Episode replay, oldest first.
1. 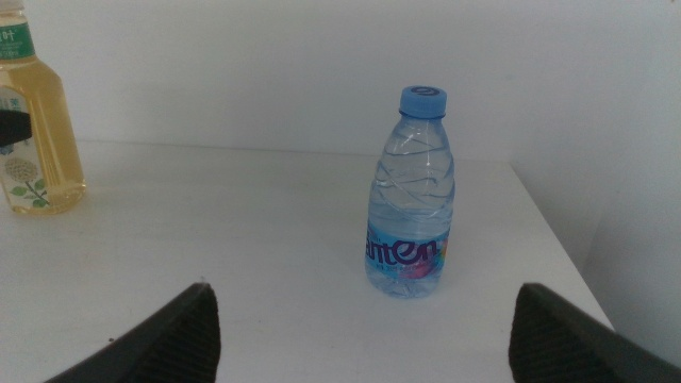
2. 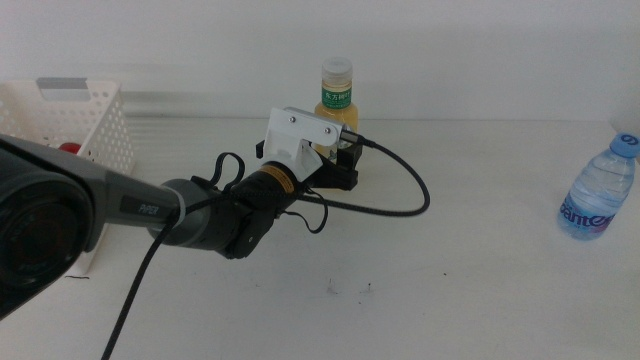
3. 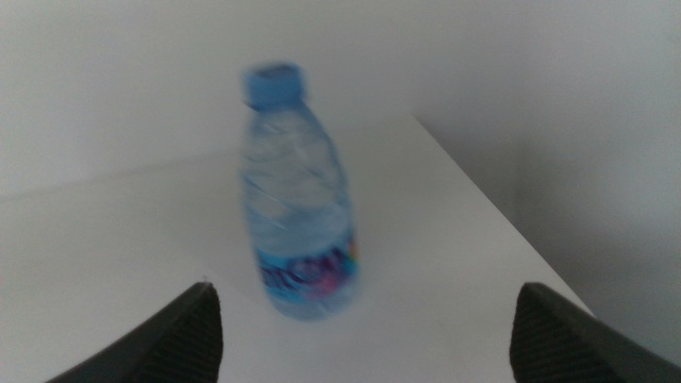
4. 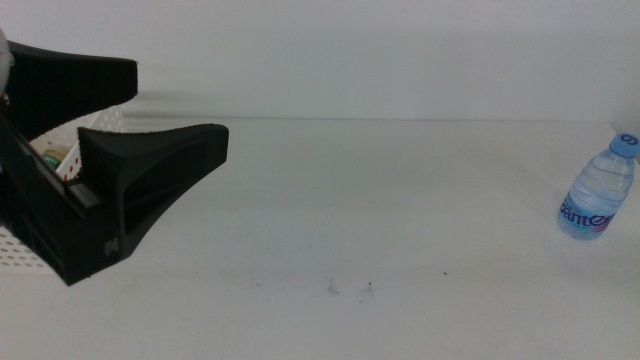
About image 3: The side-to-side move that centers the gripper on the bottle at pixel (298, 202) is 3.1cm left.
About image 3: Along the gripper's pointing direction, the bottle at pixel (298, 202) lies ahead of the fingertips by 15.1cm.
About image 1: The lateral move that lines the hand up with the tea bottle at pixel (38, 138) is 28.7cm left.
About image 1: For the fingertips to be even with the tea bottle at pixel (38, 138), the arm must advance 33.6cm.
